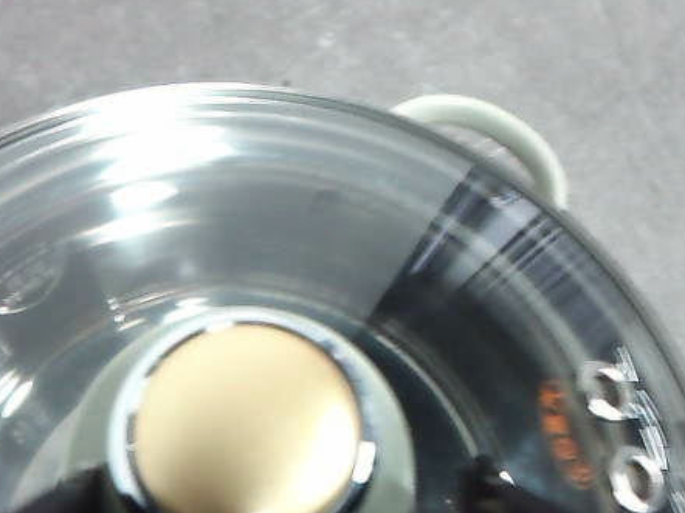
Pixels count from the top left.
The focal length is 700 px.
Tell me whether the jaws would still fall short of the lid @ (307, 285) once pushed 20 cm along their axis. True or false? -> False
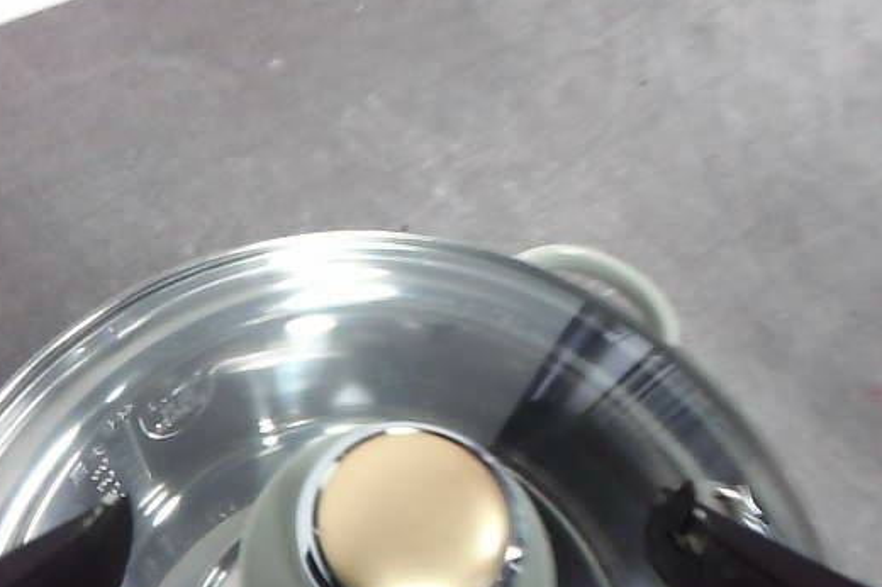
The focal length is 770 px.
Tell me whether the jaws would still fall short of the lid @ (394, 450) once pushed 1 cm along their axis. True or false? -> True
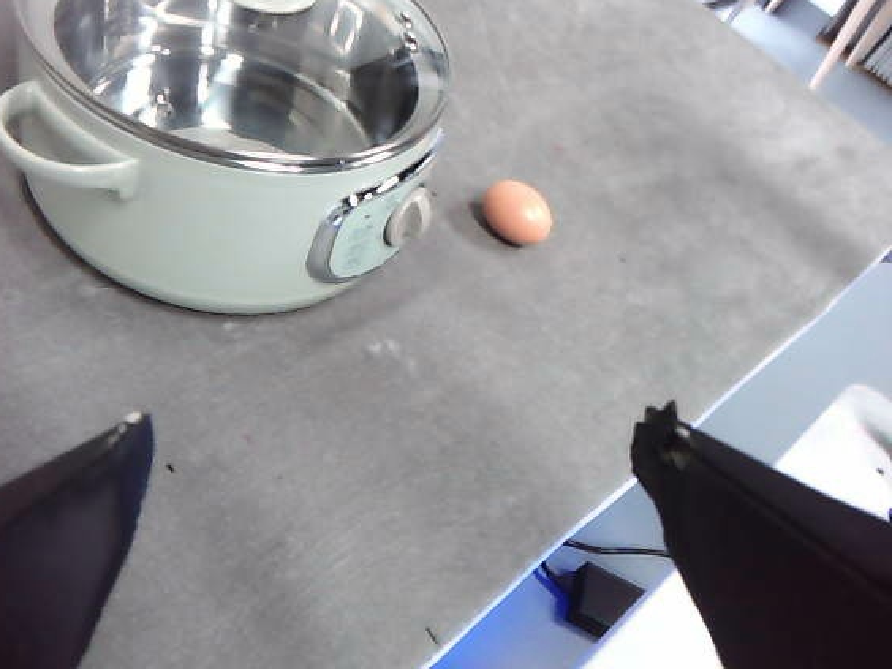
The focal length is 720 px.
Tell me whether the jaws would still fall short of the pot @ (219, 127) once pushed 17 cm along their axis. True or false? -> True
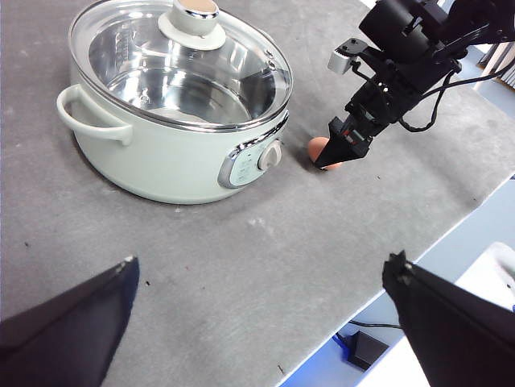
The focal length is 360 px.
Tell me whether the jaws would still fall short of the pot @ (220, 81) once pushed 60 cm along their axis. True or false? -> False
